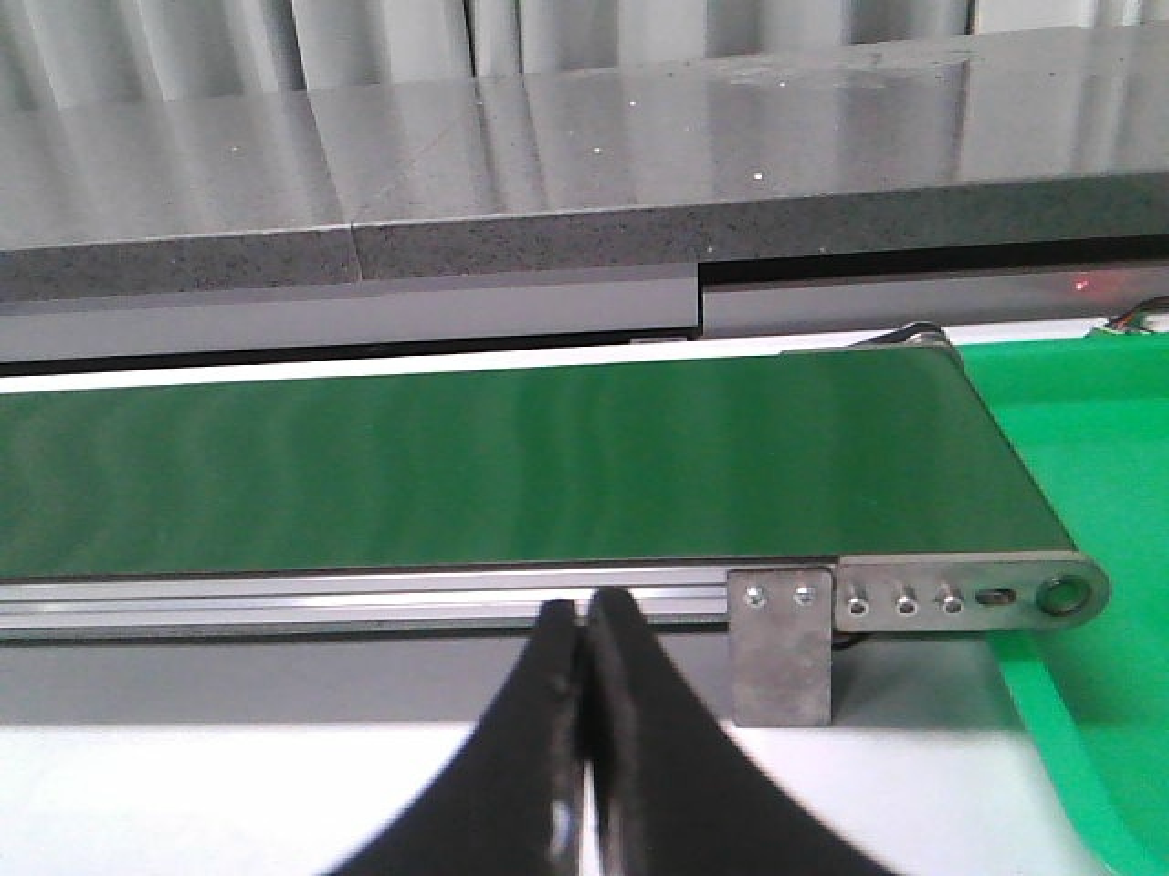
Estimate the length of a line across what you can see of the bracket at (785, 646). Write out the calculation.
True size ~ 3.3 cm
Edge pixels: (729, 646), (831, 646)
Size in the image = 831 - 729 = 102 px
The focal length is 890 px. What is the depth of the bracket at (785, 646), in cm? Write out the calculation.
Depth = focal length * true size / size in the image = 890 * 3.3 / 102 = 28.8 cm
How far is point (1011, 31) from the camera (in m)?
1.005
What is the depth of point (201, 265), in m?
0.589
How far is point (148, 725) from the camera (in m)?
0.339
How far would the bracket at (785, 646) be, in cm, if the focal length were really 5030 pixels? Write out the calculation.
Depth = focal length * true size / size in the image = 5030 * 3.3 / 102 = 162.7 cm
